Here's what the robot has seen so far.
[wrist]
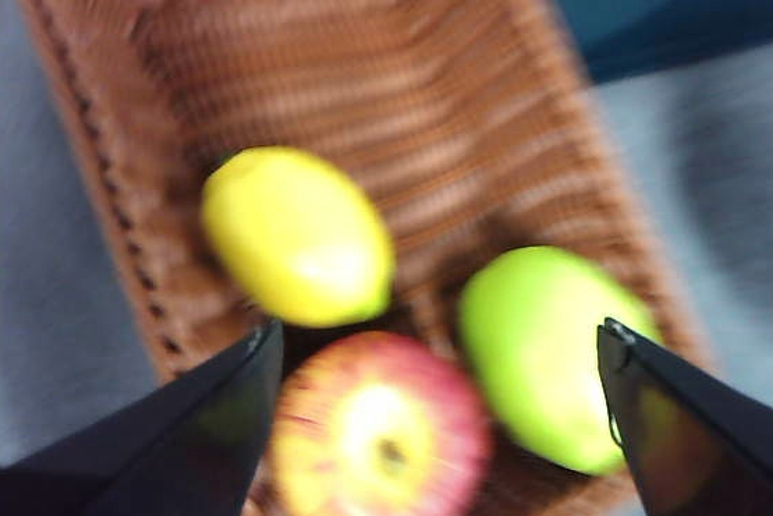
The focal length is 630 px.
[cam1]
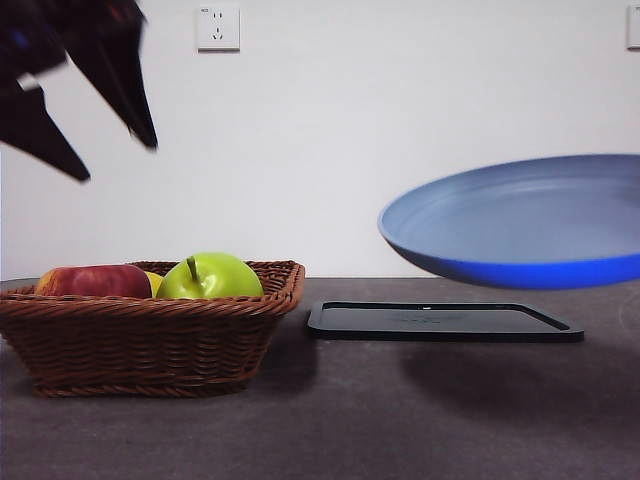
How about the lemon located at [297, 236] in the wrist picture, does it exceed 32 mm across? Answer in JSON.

{"answer": true}

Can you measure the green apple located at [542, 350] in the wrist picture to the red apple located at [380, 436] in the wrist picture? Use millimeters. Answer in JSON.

{"answer_mm": 66}

